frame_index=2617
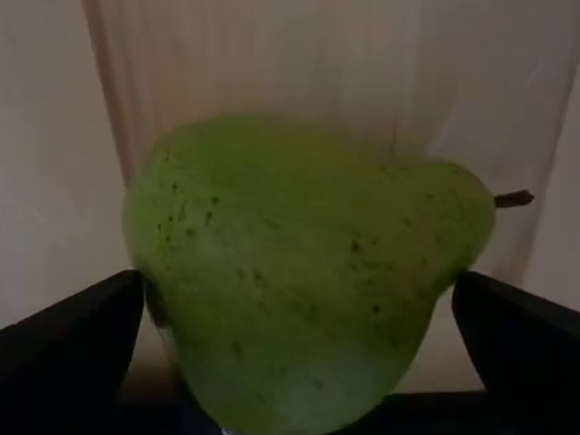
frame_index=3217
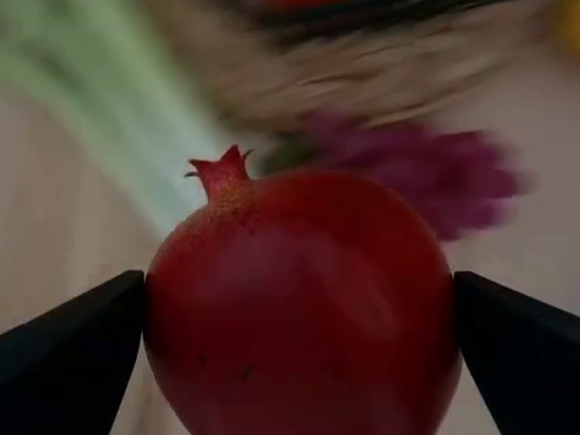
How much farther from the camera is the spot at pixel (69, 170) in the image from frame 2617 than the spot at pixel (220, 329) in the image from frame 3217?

5.4 centimetres.

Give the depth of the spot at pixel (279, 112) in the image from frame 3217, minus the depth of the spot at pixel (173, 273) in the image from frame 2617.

15.0 centimetres.

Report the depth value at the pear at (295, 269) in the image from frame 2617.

8.4 centimetres.

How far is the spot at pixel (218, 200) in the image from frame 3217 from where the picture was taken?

9.8 centimetres.

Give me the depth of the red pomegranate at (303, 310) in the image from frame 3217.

8.2 centimetres.

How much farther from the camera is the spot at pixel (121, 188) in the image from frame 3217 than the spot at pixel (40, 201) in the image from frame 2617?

9.4 centimetres.

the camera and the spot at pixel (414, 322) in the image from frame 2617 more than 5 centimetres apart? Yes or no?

Yes.

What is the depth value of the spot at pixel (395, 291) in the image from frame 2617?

8.9 centimetres.

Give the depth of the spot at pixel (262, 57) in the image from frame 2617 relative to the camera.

12.8 centimetres.

